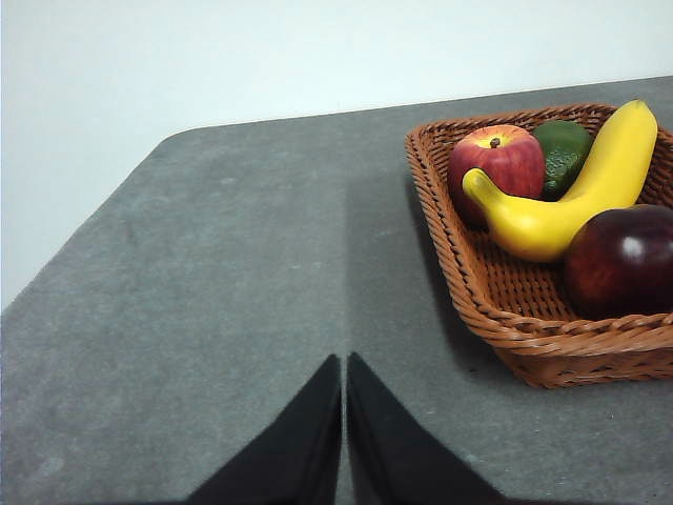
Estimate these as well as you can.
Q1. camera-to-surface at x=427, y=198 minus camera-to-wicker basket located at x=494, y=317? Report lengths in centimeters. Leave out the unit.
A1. 10.3

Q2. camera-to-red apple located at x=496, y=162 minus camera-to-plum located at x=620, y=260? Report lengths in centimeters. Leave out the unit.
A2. 8.7

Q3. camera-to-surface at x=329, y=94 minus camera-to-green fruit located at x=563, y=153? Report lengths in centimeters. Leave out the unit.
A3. 31.4

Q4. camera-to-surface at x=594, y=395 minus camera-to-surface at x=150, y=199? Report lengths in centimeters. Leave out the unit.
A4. -26.3

